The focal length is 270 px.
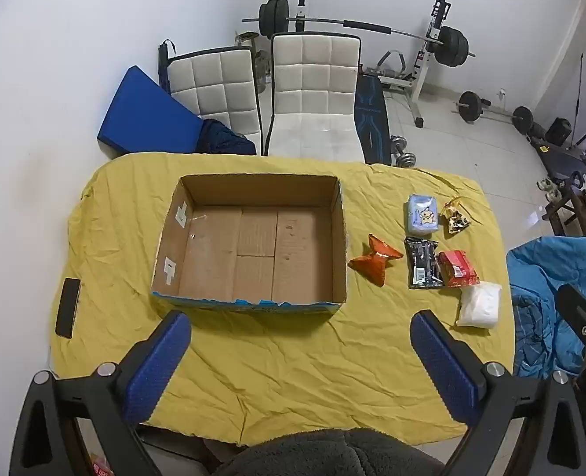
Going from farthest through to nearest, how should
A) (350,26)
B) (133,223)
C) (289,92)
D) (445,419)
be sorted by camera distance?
(350,26) → (289,92) → (133,223) → (445,419)

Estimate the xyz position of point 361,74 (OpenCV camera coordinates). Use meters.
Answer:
(0.528, -1.272, 1.772)

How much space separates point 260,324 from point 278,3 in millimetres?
1848

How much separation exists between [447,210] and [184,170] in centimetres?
67.6

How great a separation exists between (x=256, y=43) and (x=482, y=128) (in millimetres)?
2098

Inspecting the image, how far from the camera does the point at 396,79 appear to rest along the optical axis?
1.878 meters

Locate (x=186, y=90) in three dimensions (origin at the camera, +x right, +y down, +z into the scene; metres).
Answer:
(-0.448, -0.613, 0.944)

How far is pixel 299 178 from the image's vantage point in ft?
1.723

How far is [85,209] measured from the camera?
57.0 centimetres

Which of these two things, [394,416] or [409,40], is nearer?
[394,416]

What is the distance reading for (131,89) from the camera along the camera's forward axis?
673 millimetres

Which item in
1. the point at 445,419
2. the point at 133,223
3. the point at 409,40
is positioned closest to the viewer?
the point at 445,419

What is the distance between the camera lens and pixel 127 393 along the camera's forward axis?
0.064m

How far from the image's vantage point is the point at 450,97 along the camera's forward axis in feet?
6.646

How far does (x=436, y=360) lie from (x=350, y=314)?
1.424 ft

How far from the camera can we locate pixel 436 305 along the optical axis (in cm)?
50.6

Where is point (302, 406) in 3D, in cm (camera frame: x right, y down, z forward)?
(1.5, 31.1, 42.8)

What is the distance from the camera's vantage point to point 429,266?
1.754 ft

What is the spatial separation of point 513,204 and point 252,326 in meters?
2.043

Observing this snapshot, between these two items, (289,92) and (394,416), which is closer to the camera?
(394,416)

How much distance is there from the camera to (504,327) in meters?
0.471

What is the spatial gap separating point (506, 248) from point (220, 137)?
70.31 inches

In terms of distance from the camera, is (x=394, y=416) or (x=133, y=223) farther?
(x=133, y=223)
